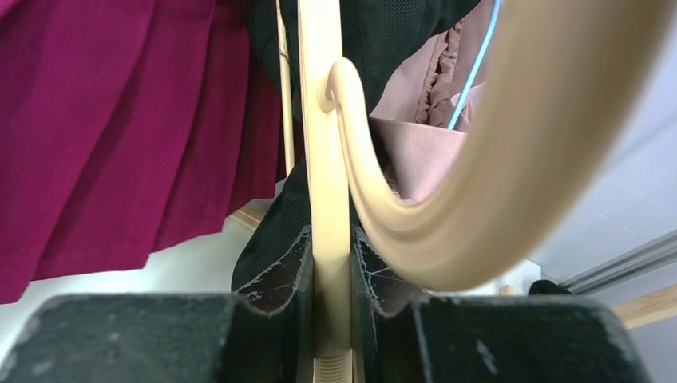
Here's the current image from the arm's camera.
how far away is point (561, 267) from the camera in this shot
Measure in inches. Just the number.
26.7
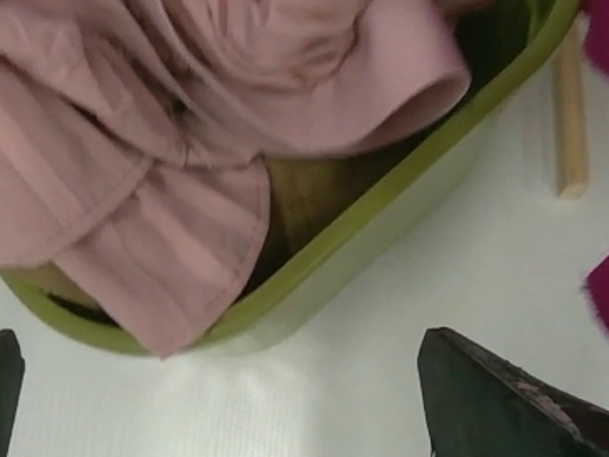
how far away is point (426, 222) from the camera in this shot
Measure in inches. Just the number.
17.5
